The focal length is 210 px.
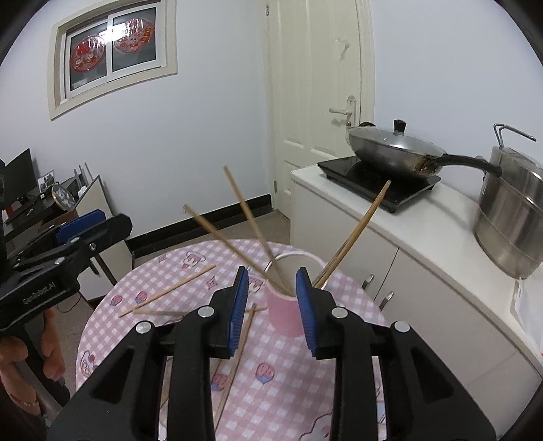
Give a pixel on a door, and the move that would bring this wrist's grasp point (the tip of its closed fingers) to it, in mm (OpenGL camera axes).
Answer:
[316, 102], offset (263, 729, -932)

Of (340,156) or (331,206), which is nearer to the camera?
(331,206)

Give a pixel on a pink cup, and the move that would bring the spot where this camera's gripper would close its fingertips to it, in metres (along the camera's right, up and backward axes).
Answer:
[283,312], offset (0.016, -0.078, -0.118)

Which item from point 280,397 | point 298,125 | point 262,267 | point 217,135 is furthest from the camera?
point 217,135

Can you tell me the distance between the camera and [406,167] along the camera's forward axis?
0.428 m

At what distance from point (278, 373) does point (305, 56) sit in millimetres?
1411

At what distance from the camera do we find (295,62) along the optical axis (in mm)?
1057

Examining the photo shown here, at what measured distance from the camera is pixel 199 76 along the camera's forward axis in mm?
1177

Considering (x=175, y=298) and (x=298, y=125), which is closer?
(x=175, y=298)

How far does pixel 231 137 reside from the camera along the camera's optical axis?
153.3 centimetres

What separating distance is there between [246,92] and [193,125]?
0.475 meters

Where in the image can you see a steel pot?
(509, 210)

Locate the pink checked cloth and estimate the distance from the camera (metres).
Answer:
(288, 380), 0.226 metres

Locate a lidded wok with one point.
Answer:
(390, 149)

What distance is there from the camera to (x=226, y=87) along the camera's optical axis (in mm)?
1308

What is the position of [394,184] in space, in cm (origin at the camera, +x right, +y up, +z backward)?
(32.6, 9.9, -48.0)

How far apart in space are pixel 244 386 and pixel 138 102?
1.606m

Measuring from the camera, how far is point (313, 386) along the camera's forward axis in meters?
0.215

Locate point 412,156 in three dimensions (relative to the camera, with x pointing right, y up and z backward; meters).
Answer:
(0.335, 0.153, -0.398)

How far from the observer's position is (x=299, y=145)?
4.441 feet

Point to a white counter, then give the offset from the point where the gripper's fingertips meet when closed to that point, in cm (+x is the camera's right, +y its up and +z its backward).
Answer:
[424, 231], offset (33.8, 1.5, -24.3)

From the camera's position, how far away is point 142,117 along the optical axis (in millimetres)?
1134

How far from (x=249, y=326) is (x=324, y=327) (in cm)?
27.0
